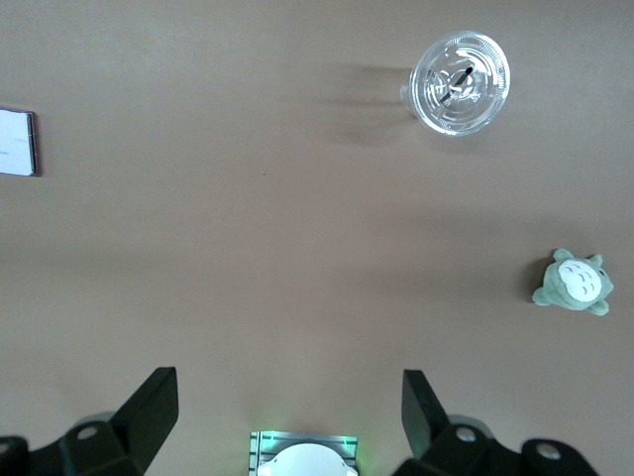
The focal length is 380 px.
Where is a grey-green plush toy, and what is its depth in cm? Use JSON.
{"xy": [578, 285], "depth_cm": 53.9}
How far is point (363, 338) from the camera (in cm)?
63.5
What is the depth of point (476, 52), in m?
0.376
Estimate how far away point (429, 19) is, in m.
0.491
